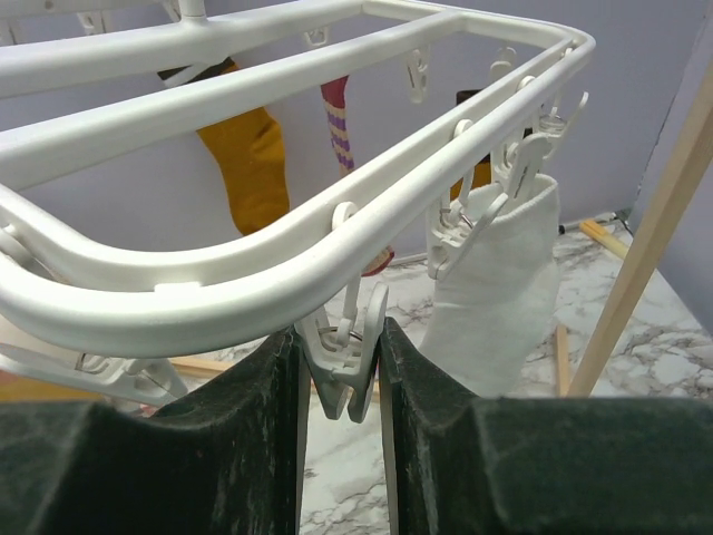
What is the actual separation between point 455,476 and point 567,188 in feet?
2.54

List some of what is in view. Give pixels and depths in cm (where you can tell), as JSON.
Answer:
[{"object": "mustard sock", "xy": [251, 167]}, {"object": "white sock", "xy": [496, 290]}, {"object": "red striped sock", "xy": [337, 117]}, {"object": "empty white clip", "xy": [348, 351], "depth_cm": 12.0}]

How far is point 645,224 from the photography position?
296 mm

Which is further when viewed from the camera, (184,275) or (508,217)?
(508,217)

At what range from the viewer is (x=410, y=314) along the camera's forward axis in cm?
69.3

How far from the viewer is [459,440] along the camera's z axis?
0.04 meters

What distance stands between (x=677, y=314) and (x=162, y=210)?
768 millimetres

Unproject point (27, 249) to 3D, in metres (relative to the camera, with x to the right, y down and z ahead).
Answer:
(-0.072, -0.005, 0.094)

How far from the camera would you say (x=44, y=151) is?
4.96 inches

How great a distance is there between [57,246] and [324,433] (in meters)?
0.55

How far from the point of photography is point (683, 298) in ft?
2.13

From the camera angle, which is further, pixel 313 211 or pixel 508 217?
pixel 508 217

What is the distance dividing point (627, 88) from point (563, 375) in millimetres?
408

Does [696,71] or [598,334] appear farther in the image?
[696,71]

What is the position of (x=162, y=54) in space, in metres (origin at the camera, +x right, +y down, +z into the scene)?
(-0.104, -0.114, 0.227)

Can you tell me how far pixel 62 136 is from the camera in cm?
12.9

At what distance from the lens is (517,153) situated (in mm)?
232

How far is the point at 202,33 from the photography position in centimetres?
23.3
